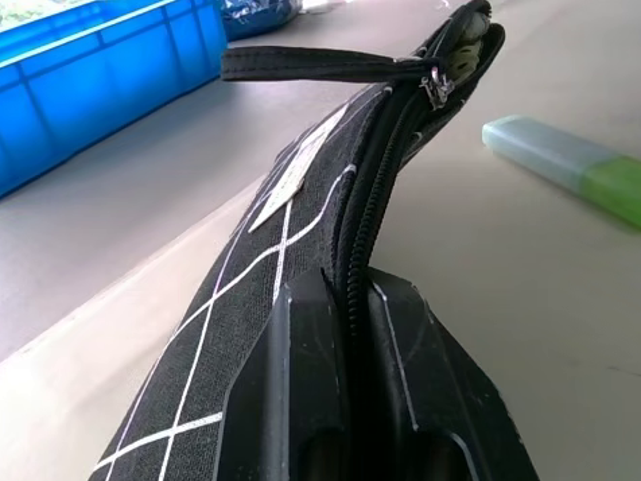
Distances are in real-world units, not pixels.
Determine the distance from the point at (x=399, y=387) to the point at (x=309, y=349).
12 mm.
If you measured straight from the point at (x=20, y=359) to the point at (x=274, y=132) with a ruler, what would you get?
232 mm.
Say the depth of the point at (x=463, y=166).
282 mm.
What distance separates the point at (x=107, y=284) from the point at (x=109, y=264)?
18 mm.
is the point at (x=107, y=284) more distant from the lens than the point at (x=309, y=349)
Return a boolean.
True
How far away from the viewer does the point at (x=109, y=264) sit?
267 mm.
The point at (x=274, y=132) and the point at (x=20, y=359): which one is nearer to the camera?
The point at (x=20, y=359).
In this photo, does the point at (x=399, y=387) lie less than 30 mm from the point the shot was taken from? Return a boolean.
False
